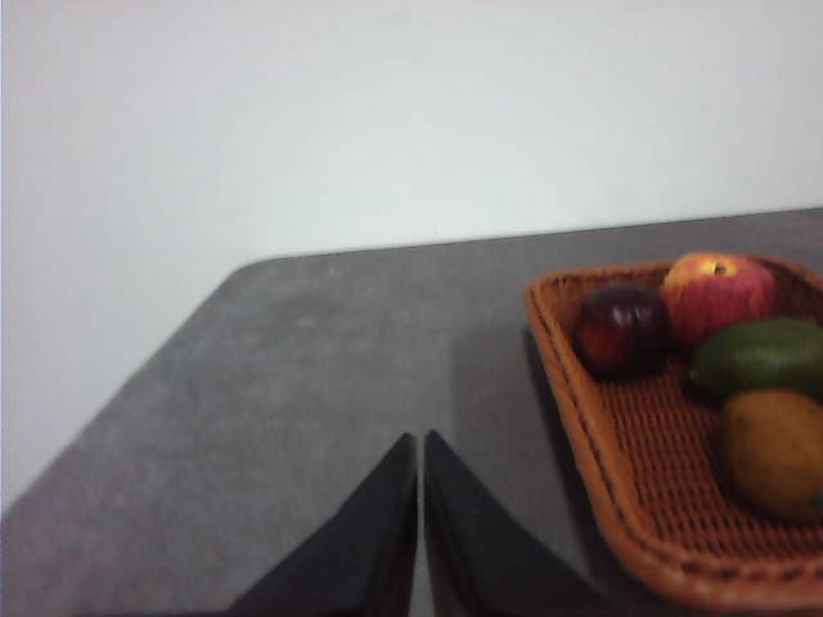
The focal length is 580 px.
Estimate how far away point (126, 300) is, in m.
0.775
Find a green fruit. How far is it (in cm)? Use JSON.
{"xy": [760, 356], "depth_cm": 32.9}
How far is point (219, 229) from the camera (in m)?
0.738
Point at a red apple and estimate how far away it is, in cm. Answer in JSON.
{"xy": [714, 293], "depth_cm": 37.2}
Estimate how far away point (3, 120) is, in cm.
67.9
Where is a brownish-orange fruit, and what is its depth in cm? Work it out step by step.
Location: (772, 453)
Opposite edges: (770, 390), (770, 513)
Size in the image = 513 − 390 = 123 px
Physical size ≈ 6.1 cm
Distance = focal length × physical size ÷ size in the image = 580 × 6.1 ÷ 123 = 28.8 cm
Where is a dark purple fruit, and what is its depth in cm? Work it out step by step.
Location: (620, 329)
Opposite edges: (612, 284), (629, 375)
Size in the image = √((629 − 612)² + (375 − 284)²) = 93 px
Physical size ≈ 6.1 cm
Distance = focal length × physical size ÷ size in the image = 580 × 6.1 ÷ 93 = 38.0 cm
